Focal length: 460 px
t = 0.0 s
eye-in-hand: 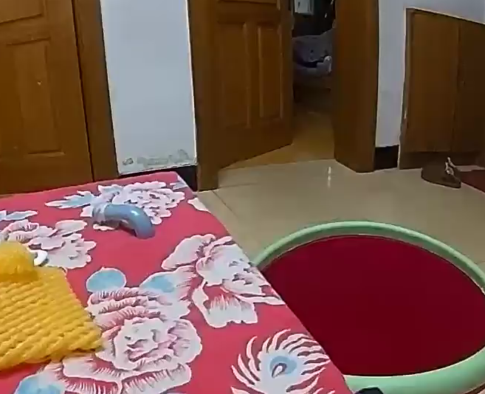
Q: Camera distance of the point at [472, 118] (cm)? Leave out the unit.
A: 251
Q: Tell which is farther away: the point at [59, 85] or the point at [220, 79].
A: point at [220, 79]
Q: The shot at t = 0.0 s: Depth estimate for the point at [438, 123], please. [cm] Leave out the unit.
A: 245
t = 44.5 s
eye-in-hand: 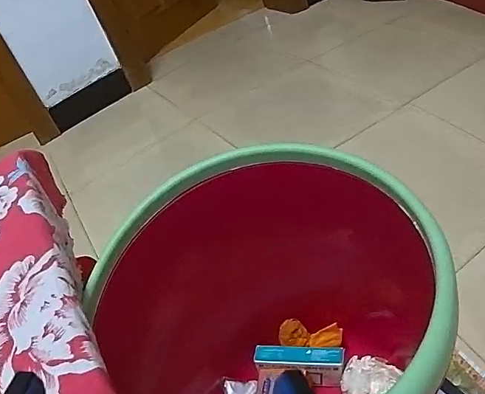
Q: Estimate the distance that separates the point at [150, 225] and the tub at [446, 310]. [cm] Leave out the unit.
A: 23
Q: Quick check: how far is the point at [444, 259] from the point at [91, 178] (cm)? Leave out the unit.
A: 136
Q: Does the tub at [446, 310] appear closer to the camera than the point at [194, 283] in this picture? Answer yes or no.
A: Yes.
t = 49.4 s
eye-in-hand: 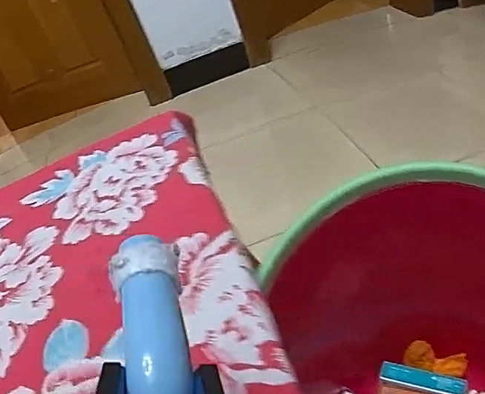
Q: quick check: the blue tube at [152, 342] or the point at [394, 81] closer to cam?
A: blue tube at [152, 342]
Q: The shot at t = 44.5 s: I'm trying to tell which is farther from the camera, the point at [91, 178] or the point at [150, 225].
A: point at [91, 178]
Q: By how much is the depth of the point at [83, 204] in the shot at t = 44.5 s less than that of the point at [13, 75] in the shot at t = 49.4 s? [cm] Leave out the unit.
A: 60
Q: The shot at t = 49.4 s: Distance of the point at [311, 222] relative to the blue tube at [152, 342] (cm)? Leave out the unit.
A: 22
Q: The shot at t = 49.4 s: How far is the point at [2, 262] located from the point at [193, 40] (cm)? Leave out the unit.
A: 158
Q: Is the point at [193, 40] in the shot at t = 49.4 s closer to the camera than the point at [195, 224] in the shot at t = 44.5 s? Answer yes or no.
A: No.
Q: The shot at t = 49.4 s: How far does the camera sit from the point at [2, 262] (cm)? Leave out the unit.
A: 33
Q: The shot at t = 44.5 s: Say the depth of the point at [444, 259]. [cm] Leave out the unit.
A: 22
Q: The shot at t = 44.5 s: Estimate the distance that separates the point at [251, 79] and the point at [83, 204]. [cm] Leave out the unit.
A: 77
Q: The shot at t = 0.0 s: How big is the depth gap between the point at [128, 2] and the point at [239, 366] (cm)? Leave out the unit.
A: 145
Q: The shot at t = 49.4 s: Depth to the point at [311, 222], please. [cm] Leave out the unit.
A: 32
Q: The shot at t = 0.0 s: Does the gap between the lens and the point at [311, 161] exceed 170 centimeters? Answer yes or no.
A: Yes.
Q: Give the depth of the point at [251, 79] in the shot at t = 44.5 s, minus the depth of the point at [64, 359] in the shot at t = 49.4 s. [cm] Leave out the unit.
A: 143
